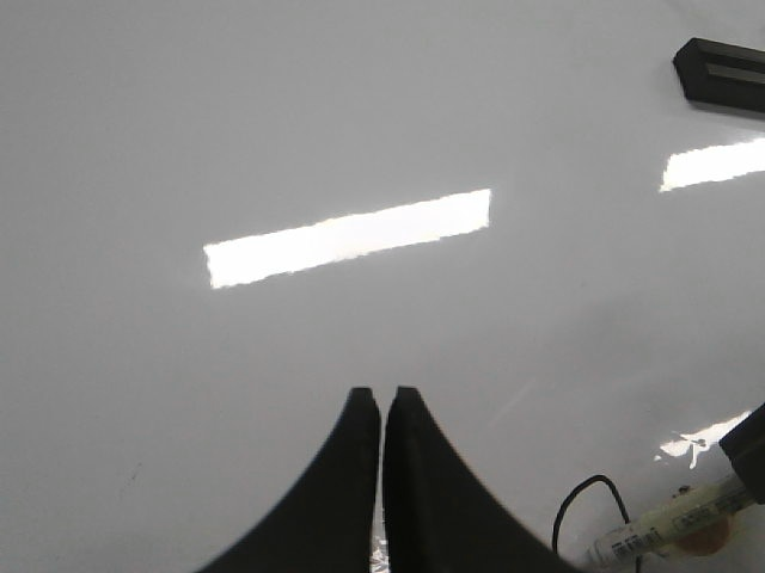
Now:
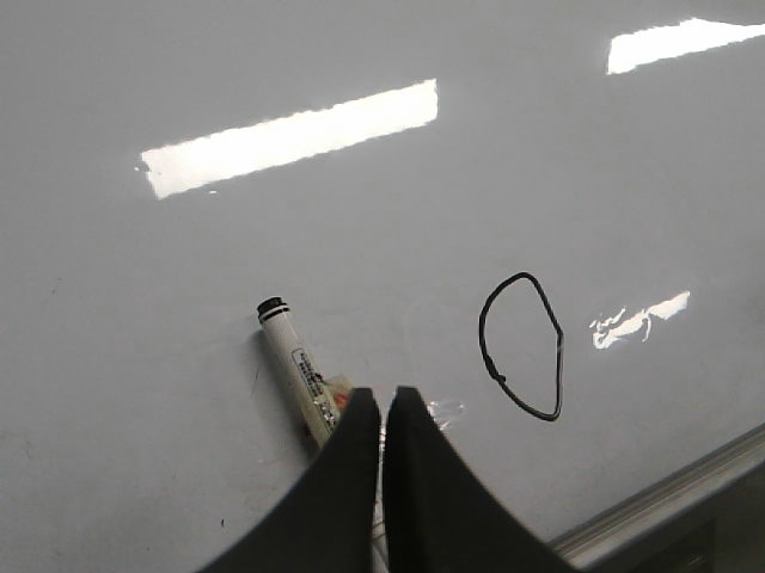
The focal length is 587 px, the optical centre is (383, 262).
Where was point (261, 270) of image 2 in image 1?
hidden
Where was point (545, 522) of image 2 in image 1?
out of view
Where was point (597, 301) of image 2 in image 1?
hidden
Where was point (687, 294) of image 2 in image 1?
out of view
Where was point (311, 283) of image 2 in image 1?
hidden
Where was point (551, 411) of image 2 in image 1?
out of view
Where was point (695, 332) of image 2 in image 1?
out of view
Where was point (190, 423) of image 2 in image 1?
out of view
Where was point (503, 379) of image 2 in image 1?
out of view
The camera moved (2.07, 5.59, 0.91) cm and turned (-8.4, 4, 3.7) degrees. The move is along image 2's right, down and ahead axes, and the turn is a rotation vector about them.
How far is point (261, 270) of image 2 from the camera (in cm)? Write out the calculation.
Match in image 1: hidden, so can't triangulate
Estimated depth ≈ 30.7 cm
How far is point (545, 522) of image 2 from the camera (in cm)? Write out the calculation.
Match in image 1: out of view, so can't triangulate
Estimated depth ≈ 30.2 cm
